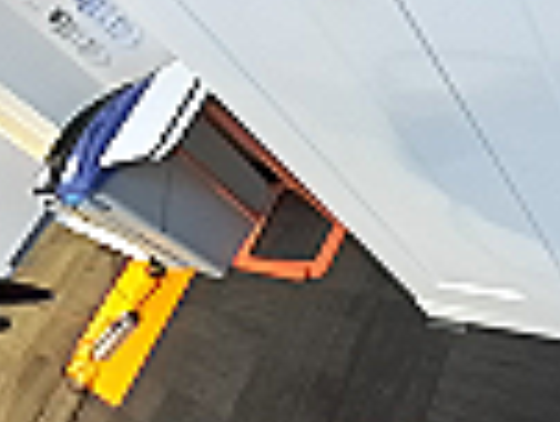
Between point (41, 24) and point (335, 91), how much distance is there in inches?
66.12

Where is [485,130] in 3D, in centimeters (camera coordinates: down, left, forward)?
(-9.7, -24.7, 57.1)

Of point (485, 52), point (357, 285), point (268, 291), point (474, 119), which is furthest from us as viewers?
point (268, 291)

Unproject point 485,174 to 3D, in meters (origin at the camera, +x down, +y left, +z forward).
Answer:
(-0.049, -0.279, 0.642)

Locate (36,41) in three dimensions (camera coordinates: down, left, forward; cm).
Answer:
(-63.0, 90.7, 190.2)

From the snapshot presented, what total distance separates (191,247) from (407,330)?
2.798 ft

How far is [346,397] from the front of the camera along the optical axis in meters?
1.234

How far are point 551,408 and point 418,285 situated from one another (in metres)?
0.367

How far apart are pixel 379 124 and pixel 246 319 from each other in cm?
114.1

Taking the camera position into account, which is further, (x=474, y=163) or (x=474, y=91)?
(x=474, y=163)

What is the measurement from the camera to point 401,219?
2.837 feet

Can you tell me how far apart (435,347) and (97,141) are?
120.0 centimetres

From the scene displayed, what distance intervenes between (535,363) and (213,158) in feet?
4.041

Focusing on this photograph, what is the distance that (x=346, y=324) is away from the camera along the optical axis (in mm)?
1376

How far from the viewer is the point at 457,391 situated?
1060mm

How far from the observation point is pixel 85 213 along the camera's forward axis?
5.777 ft

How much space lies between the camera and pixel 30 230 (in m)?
2.287

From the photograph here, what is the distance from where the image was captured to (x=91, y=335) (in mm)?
2273

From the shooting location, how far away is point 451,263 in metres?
0.925

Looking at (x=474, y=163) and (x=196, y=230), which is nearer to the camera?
(x=474, y=163)

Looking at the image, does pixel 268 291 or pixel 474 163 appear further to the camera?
pixel 268 291

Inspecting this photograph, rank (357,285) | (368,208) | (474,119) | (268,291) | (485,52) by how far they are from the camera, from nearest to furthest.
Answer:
(485,52) → (474,119) → (368,208) → (357,285) → (268,291)

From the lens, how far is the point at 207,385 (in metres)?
1.584
